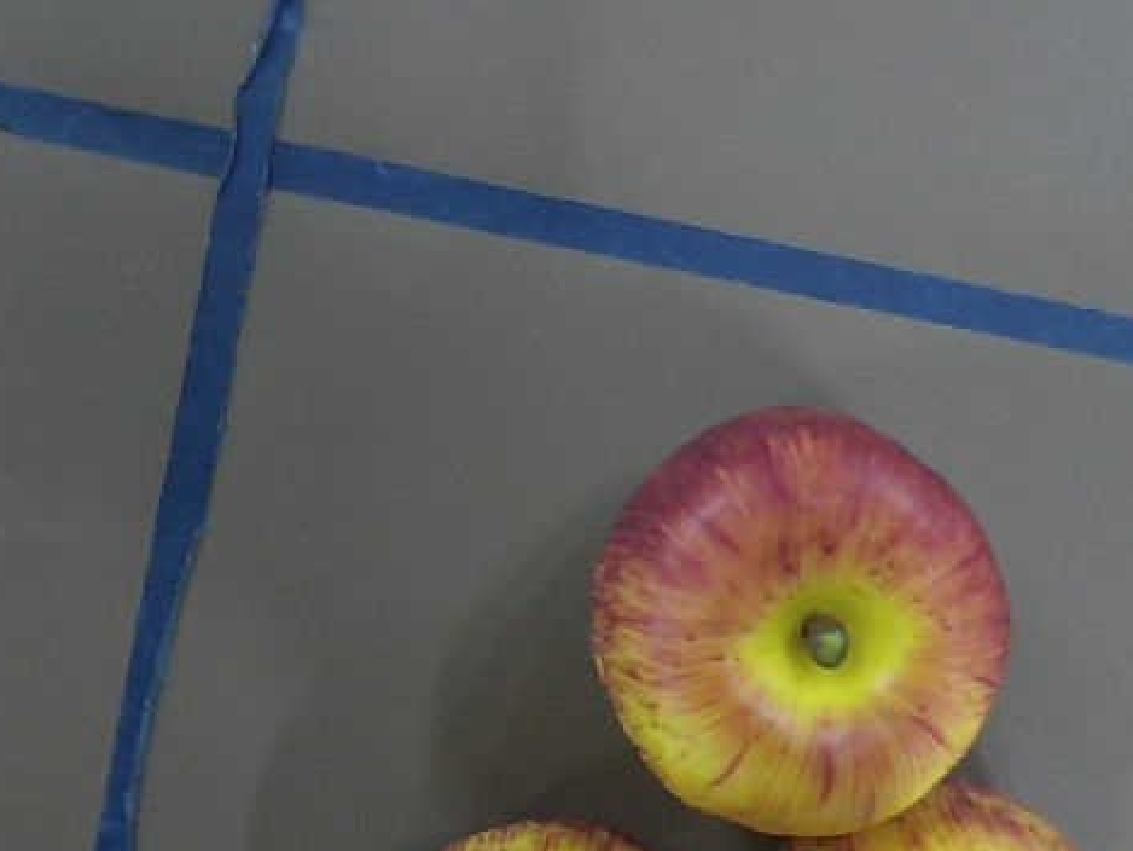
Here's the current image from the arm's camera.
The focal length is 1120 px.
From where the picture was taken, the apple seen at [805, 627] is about 16.7 cm away.
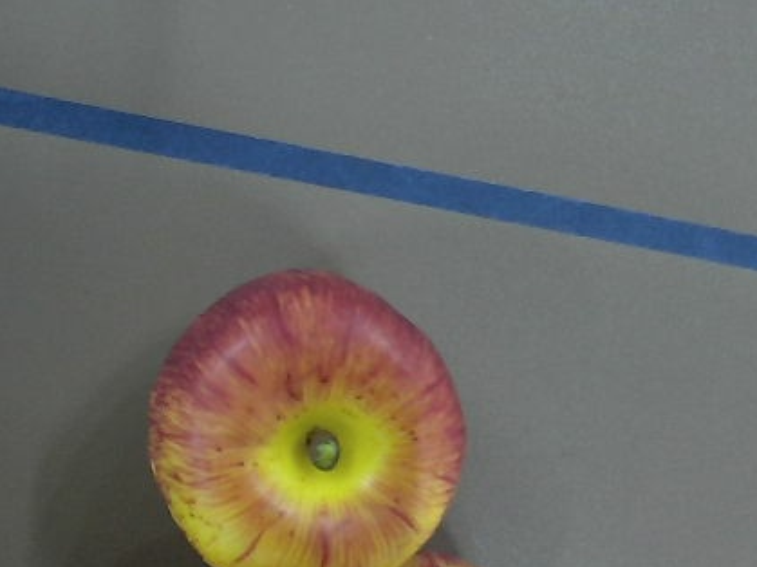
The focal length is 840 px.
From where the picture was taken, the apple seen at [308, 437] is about 16.3 cm away.
